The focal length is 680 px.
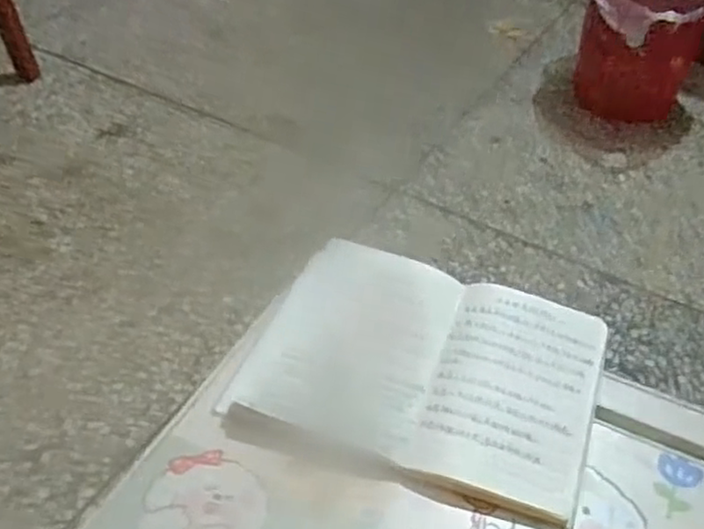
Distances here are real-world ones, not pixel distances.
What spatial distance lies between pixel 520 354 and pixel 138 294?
0.58 meters

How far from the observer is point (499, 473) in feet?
1.65

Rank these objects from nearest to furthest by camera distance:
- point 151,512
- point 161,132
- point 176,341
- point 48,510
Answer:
point 151,512 < point 48,510 < point 176,341 < point 161,132

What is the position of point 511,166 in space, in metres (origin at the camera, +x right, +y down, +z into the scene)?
(0.274, -0.164, 1.162)

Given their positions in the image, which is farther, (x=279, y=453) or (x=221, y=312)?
(x=221, y=312)

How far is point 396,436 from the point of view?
52.5 centimetres

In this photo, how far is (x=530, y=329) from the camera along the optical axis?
58.3 centimetres

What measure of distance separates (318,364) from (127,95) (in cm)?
87.8

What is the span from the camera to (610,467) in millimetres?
504

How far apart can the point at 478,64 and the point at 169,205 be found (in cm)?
66.7

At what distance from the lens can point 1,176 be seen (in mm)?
1109

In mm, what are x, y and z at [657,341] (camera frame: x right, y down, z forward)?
(415, 104, 881)

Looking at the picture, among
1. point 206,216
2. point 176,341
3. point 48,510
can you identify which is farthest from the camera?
point 206,216

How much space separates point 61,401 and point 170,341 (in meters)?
0.14

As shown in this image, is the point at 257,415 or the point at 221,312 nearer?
the point at 257,415

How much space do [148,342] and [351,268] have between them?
15.15 inches

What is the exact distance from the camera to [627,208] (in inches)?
42.00

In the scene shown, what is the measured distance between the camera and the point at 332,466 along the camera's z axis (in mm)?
508

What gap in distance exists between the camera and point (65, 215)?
107.3 cm

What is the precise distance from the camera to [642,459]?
0.51 metres

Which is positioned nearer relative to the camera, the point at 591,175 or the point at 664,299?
the point at 664,299

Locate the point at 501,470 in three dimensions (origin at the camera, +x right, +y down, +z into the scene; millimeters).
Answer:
(115, 158, 502)

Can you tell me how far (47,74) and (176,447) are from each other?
3.214 feet
